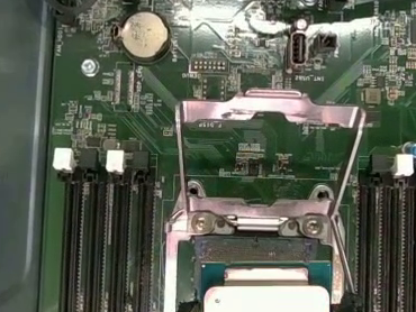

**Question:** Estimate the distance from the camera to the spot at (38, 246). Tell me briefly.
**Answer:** Estimated at 0.193 m.

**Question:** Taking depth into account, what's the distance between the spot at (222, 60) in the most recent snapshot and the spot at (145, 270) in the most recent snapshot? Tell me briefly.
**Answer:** 0.096 m or so.

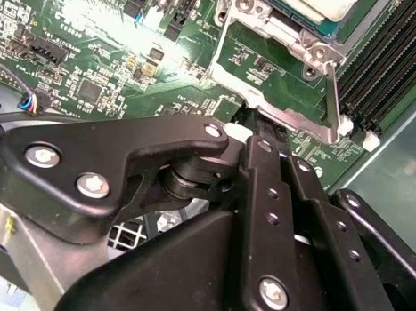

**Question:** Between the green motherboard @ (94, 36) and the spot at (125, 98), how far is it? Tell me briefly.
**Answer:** The distance is about 0.037 m.

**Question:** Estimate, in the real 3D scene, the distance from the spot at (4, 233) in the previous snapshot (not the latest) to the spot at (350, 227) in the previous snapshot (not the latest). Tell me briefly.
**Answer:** About 0.137 m.

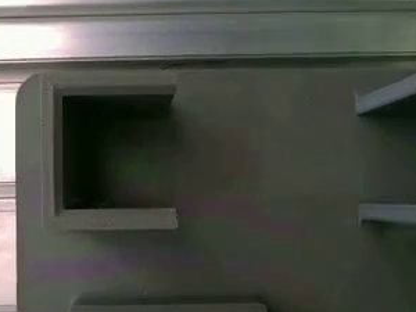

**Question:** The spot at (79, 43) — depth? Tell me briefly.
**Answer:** It's roughly 0.179 m from the lens.

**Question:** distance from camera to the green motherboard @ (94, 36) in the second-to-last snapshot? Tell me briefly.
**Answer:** The depth is 0.187 m.

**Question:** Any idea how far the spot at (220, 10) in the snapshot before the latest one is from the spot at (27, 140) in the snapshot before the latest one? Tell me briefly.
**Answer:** About 0.128 m.

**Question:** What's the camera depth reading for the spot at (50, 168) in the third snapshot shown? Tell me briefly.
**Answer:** I'd say 0.130 m.

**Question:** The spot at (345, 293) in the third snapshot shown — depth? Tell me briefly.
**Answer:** About 0.178 m.

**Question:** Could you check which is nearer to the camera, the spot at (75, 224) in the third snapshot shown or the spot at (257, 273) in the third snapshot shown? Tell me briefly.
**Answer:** It's the spot at (75, 224) in the third snapshot shown.

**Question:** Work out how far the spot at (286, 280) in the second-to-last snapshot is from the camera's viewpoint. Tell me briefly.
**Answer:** Roughly 0.069 m from the viewpoint.

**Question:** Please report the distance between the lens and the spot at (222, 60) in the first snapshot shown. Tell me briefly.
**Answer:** Roughly 0.194 m from the viewpoint.

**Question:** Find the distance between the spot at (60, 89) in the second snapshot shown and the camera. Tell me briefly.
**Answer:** Approximately 0.205 m.

